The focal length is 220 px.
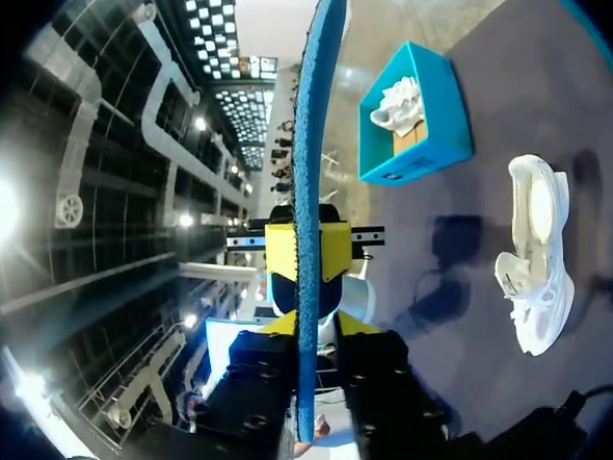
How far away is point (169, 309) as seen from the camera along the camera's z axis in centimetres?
563.6

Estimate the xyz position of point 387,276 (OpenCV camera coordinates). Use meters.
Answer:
(0.290, 0.168, 0.742)

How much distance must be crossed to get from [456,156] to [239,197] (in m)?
7.879

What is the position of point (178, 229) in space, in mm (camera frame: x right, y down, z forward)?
(-4130, -21, 6172)

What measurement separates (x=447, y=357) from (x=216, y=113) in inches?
346.47

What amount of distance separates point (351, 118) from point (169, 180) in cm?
542.6

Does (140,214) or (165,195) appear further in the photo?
(165,195)

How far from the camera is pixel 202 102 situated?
6.176 metres

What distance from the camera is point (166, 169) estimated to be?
537.7cm

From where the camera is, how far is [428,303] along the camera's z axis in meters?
0.492

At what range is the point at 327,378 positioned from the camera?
2.582m

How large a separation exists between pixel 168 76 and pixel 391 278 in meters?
7.348

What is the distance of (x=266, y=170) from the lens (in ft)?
23.262

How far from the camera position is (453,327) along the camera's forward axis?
38.2 cm

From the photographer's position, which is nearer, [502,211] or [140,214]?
[502,211]

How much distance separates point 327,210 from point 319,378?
3191mm

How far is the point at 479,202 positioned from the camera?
1.129 feet

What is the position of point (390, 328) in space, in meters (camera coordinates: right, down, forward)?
(0.291, 0.348, 0.676)

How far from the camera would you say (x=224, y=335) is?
5.966ft

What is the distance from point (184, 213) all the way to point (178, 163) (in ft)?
5.381

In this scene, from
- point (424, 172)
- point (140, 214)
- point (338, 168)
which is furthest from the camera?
point (140, 214)

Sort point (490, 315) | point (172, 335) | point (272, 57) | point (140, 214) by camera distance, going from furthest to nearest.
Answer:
point (172, 335)
point (272, 57)
point (140, 214)
point (490, 315)
